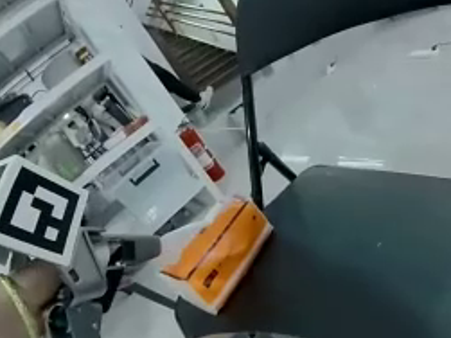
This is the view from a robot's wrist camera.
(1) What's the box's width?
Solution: 8.8 cm
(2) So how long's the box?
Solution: 15.2 cm
